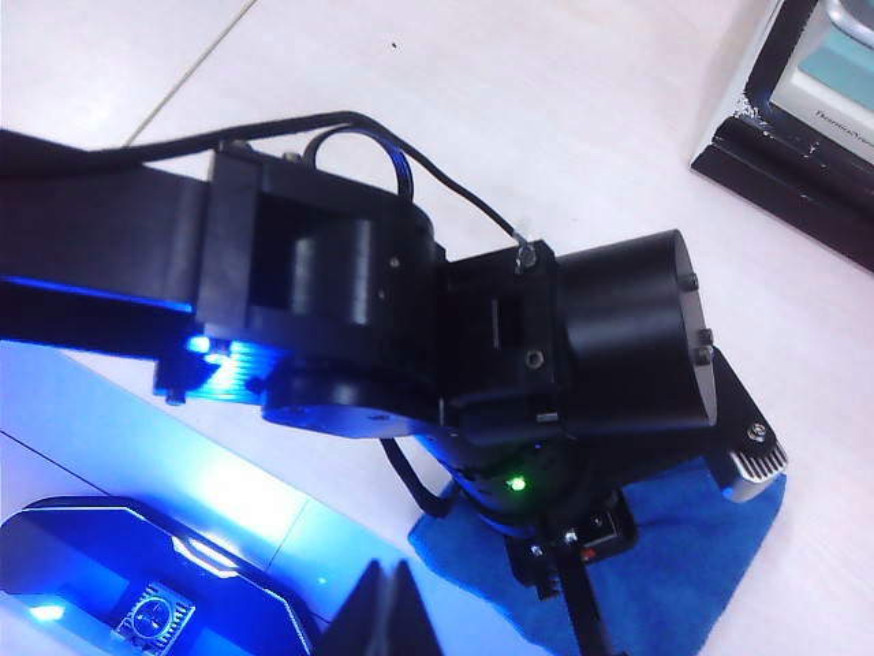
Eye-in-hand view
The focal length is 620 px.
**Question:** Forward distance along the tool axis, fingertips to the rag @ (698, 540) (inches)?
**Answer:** 6.6in

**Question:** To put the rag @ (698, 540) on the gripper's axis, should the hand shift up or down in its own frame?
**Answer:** down

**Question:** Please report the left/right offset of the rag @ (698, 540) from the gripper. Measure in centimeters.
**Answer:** right 14.2cm

